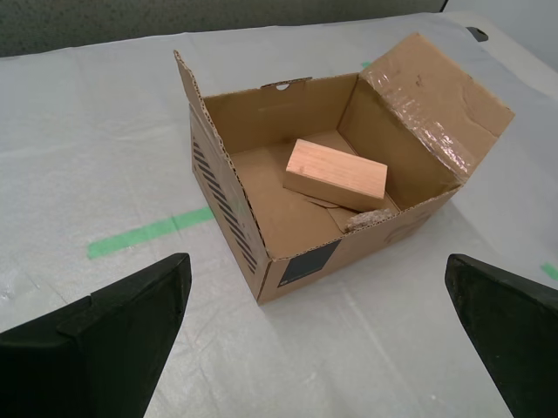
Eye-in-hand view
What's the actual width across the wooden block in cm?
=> 6.5
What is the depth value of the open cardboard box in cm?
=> 39.9
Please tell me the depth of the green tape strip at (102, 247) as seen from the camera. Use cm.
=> 36.4
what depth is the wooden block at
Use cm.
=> 42.1
